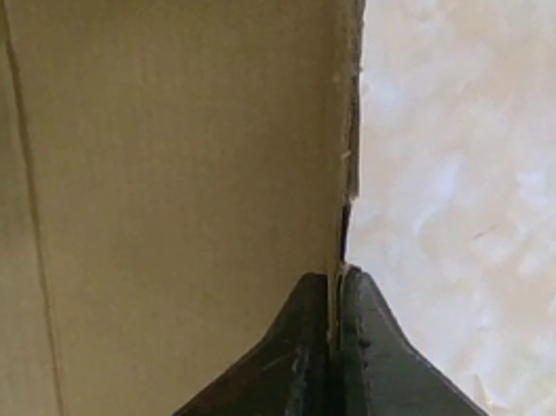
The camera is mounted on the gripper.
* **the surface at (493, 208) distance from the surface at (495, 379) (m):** 0.07
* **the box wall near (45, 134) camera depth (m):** 0.21
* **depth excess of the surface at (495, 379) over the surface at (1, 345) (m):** 0.08
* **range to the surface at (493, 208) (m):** 0.29
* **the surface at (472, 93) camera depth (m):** 0.27
